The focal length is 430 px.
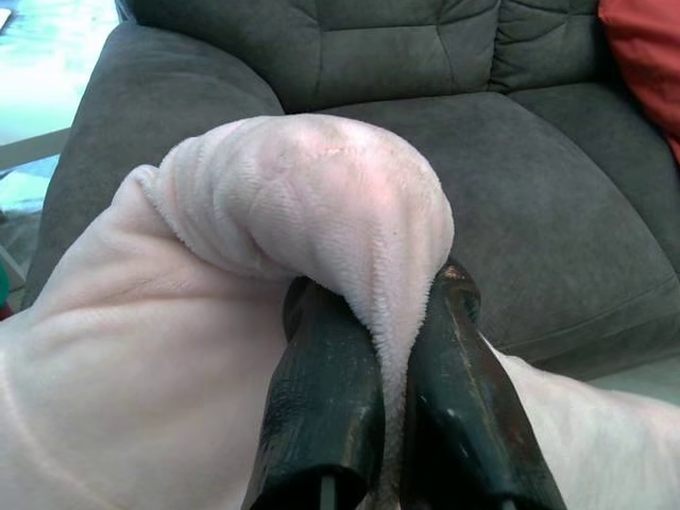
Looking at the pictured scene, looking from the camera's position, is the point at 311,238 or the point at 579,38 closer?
the point at 311,238

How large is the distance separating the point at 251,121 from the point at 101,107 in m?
0.491

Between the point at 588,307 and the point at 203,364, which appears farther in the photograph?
the point at 588,307

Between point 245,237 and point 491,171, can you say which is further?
point 491,171

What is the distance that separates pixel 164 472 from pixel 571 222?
58.9cm

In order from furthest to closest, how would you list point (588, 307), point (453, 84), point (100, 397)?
point (453, 84) > point (588, 307) > point (100, 397)

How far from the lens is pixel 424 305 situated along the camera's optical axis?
0.211 ft

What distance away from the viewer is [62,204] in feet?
1.237

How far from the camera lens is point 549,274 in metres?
0.529

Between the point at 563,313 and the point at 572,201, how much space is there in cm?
17.0

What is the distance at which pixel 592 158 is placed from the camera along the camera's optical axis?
0.713 metres

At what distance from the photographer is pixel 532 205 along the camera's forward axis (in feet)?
1.904

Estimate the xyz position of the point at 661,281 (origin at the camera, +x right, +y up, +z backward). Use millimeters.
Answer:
(429, -40, -577)

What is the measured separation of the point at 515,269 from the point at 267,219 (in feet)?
1.655

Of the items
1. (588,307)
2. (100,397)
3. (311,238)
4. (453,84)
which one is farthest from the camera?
(453,84)

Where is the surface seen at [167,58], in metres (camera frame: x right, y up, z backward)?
(-0.244, 0.267, -0.596)

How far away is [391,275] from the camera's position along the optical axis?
0.062 m

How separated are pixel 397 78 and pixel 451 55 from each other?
0.394 ft

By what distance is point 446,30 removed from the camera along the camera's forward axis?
80.2 cm

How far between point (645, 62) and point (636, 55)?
2.5cm

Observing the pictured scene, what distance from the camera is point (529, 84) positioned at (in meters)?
0.896

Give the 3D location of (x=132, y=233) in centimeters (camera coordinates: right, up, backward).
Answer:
(-5.7, 0.5, -11.7)

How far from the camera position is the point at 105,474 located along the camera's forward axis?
111mm
